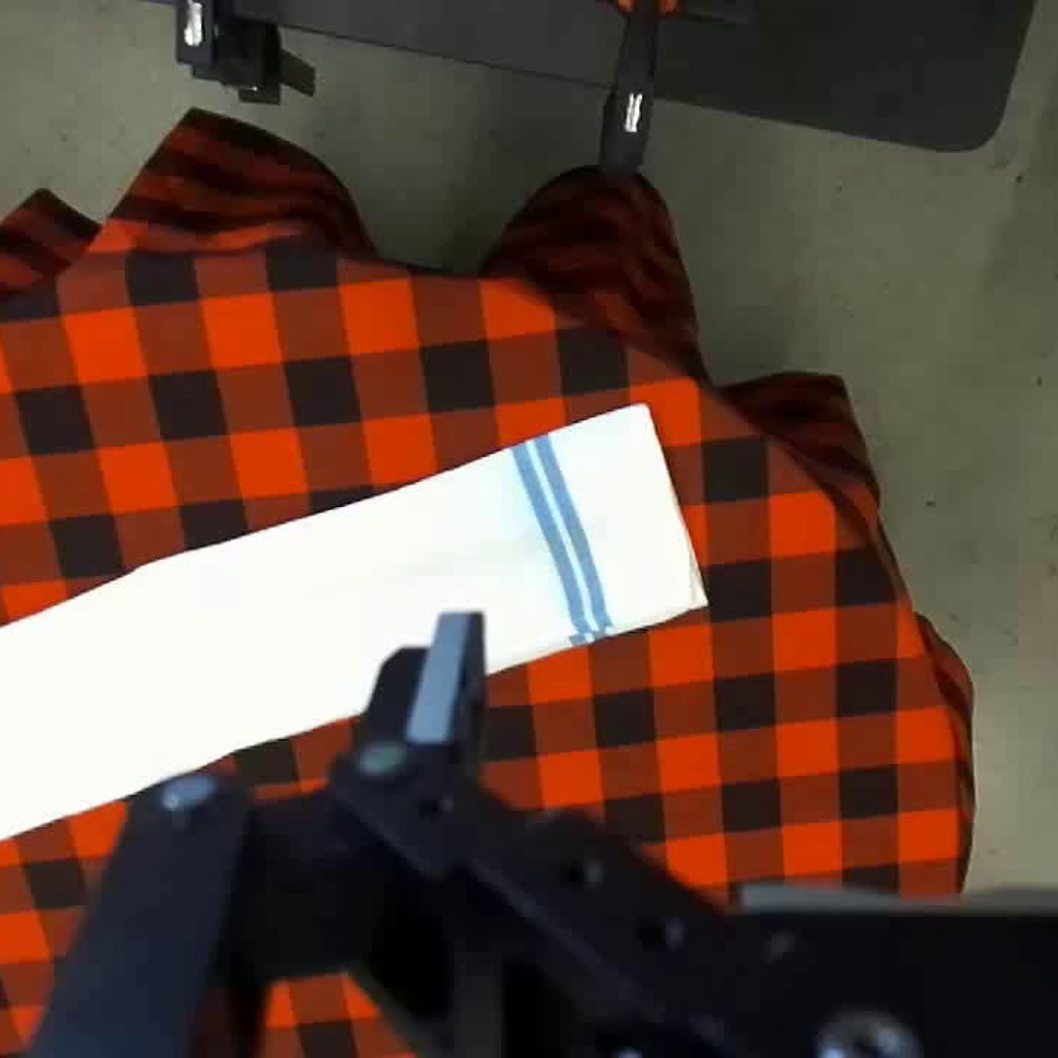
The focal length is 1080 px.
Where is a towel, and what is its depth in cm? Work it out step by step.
Location: (222, 651)
Edges: (150, 563), (216, 758)
Apparent size = sqrt((216 - 150)**2 + (758 - 563)**2) = 206 px
Physical size ~ 14.0 cm
Depth = focal length * physical size / apparent size = 1080 * 14.0 / 206 = 73.4 cm
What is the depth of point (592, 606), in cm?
69.3
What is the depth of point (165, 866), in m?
0.097
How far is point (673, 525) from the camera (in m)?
0.675
